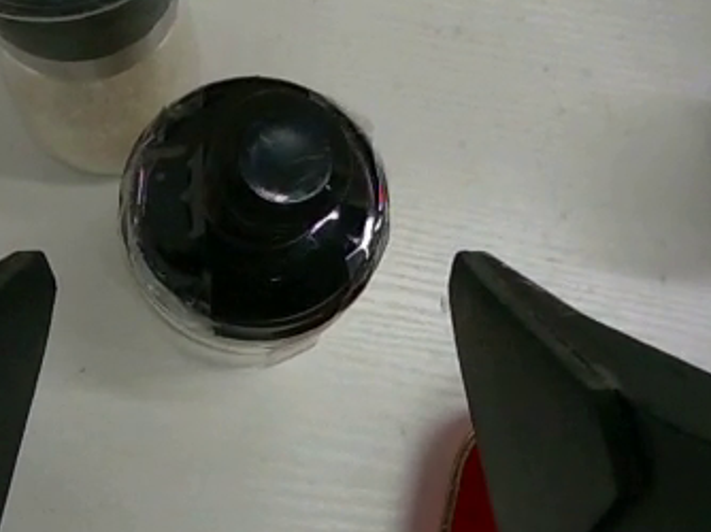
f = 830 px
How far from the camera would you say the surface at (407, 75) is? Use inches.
Approximately 11.9 in.
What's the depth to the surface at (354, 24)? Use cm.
Roughly 30.0 cm.
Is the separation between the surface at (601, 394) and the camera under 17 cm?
yes
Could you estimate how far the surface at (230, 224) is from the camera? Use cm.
Looks like 15.5 cm.
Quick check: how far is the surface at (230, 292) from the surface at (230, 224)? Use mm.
Best guess: 17 mm.
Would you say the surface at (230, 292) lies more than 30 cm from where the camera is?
no
